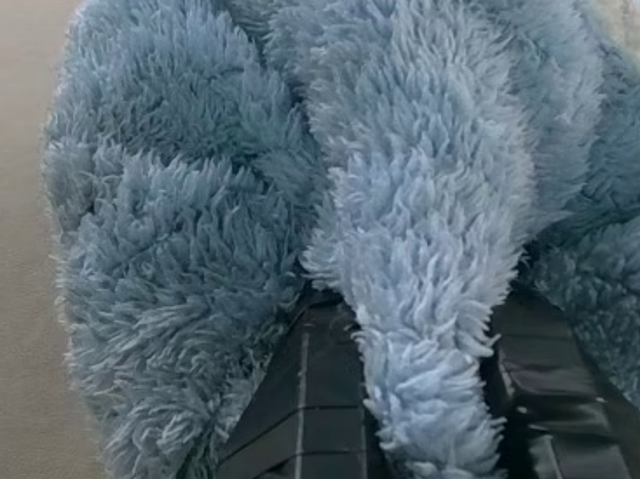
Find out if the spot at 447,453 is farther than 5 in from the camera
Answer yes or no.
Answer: no
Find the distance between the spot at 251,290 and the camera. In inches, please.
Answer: about 3.3 in
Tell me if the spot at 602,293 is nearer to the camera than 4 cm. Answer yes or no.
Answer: no
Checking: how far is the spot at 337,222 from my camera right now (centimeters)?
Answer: about 7.5 cm
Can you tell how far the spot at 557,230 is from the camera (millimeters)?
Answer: about 89 mm
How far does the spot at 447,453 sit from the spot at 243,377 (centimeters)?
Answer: about 3.0 cm
